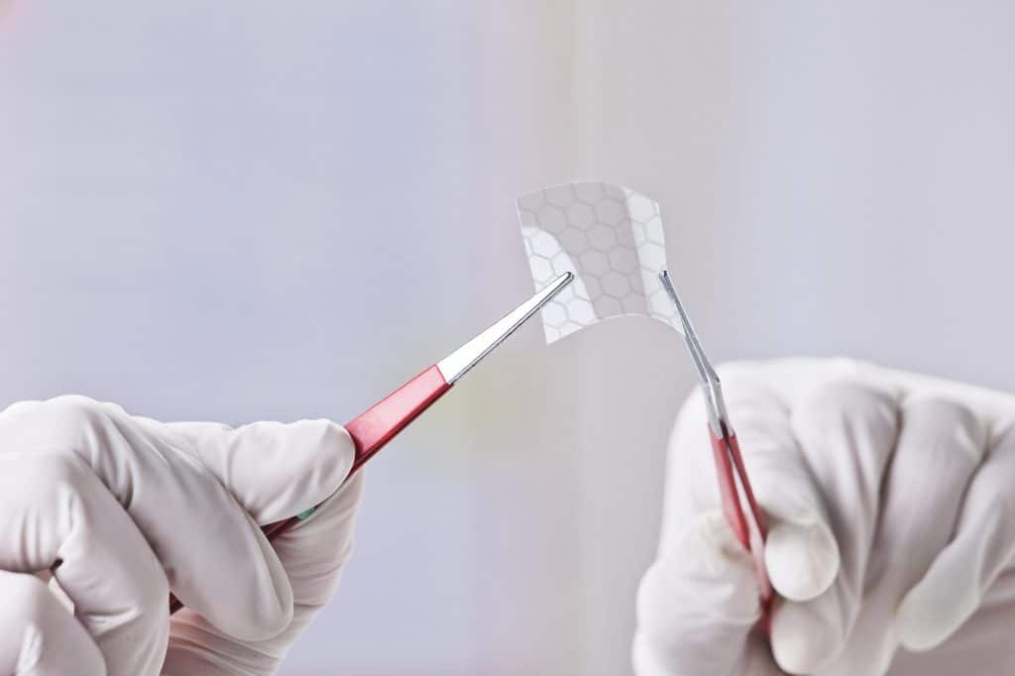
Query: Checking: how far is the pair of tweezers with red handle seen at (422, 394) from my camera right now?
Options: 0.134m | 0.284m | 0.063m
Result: 0.284m
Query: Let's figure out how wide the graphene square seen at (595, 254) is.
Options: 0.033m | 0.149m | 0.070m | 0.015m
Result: 0.033m
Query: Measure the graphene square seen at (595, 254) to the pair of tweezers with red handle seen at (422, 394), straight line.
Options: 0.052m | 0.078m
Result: 0.052m
